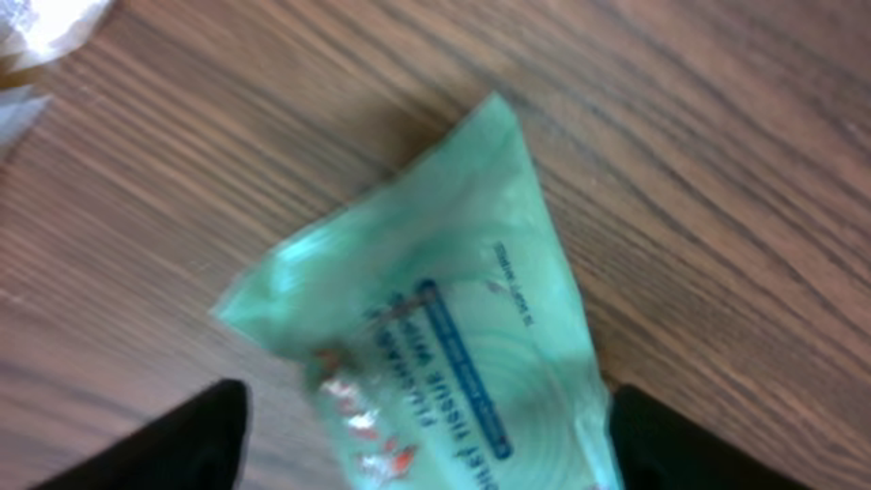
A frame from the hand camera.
The move that takes the tool tip to the teal packet, in its own frame, is 0.00 meters to the left, 0.01 meters up and 0.03 meters forward.
